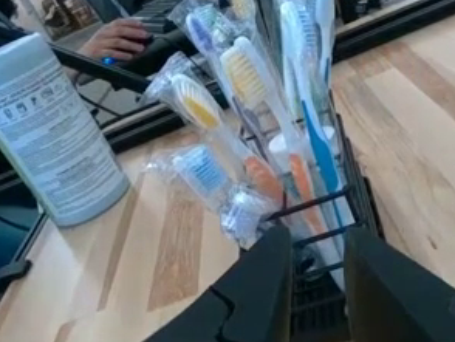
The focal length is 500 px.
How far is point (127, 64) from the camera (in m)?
1.110
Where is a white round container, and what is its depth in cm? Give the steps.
Position in the image: (16, 88)
Opposite edges: (6, 155), (84, 106)
Apparent size = sqrt((84 - 6)^2 + (155 - 106)^2) = 92 px
True size: about 10.3 cm
Depth = focal length * true size / apparent size = 500 * 10.3 / 92 = 56.0 cm
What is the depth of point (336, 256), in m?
0.262
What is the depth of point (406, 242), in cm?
36.3
